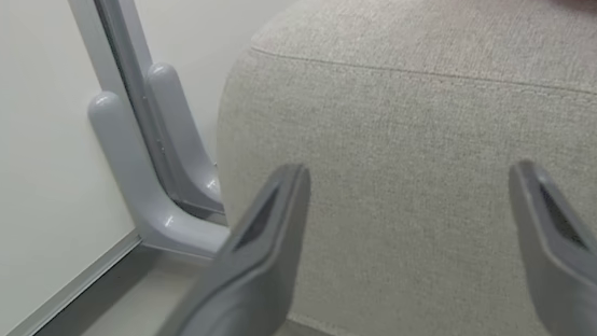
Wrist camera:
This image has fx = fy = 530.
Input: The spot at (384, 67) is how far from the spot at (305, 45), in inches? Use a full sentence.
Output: Between the spot at (305, 45) and the spot at (384, 67), the distance is 2.7 inches.
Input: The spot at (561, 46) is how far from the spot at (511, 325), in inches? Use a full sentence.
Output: Between the spot at (511, 325) and the spot at (561, 46), the distance is 6.6 inches.
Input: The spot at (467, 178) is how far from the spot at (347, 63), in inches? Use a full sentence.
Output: Between the spot at (347, 63) and the spot at (467, 178), the distance is 4.1 inches.
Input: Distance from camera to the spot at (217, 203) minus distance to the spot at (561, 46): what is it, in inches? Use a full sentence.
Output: From the viewpoint, the spot at (217, 203) is farther than the spot at (561, 46) by approximately 17.5 inches.
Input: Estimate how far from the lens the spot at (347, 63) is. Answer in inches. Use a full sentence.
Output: The camera sees the spot at (347, 63) at a depth of 12.7 inches.
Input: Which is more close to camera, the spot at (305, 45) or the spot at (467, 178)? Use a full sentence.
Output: Of the two, the spot at (305, 45) and the spot at (467, 178), the one nearest the camera is the spot at (467, 178).
